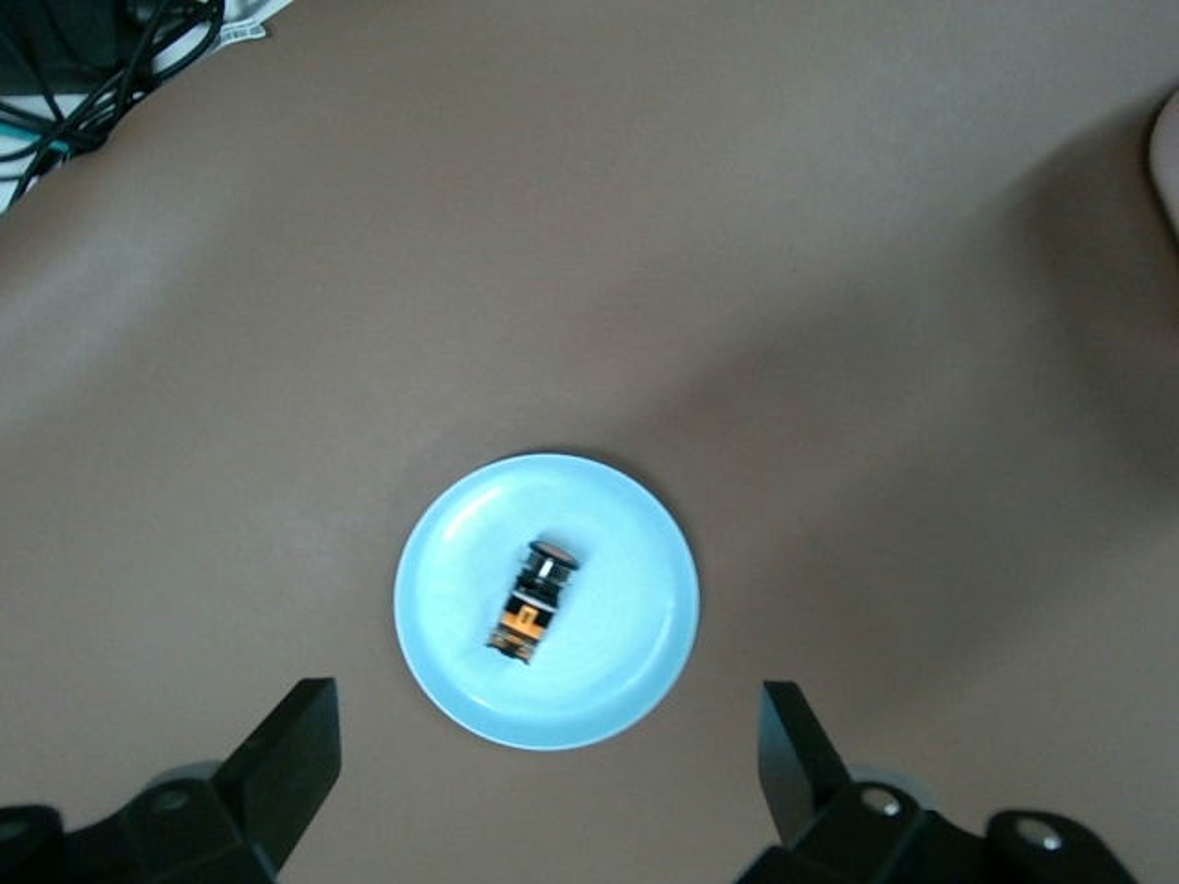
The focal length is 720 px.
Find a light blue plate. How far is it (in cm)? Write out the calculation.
Location: (616, 645)
Edge pixels: (395, 602), (697, 602)
Apparent size = 697 - 395 = 302 px
Actual size ≈ 18.5 cm
Depth = focal length · actual size / apparent size = 720 · 18.5 / 302 = 44.1 cm
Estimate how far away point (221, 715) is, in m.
0.451
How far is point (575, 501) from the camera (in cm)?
44.0
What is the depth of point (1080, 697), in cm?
47.5
